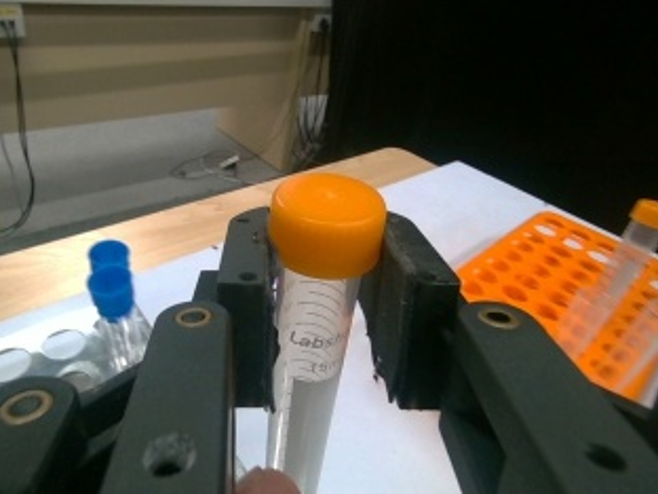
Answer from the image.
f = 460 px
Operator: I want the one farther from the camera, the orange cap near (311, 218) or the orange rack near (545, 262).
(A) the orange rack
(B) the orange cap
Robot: A
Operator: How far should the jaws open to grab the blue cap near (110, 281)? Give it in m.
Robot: 0.015 m
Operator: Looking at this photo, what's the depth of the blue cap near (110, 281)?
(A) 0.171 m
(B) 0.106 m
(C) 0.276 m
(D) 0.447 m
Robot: A
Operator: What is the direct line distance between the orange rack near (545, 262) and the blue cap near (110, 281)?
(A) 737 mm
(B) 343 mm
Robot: B
